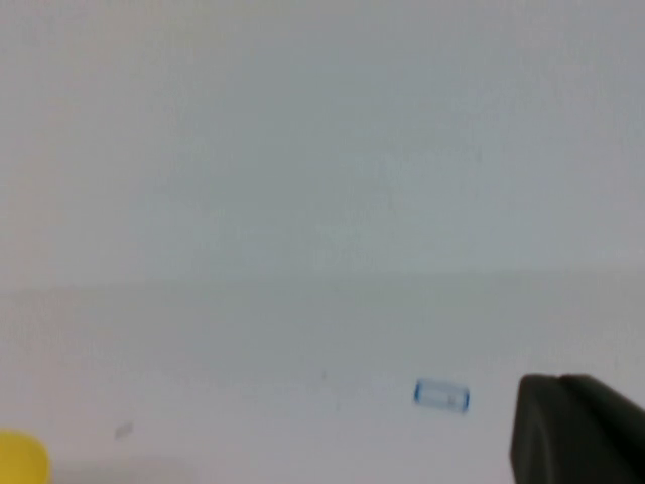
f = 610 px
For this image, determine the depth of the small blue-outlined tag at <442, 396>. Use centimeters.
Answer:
43.2 cm
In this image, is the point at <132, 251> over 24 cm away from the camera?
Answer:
Yes
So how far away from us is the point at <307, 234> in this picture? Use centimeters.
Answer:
49.8 cm
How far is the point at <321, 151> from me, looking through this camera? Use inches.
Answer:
19.1 in
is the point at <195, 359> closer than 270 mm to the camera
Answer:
No
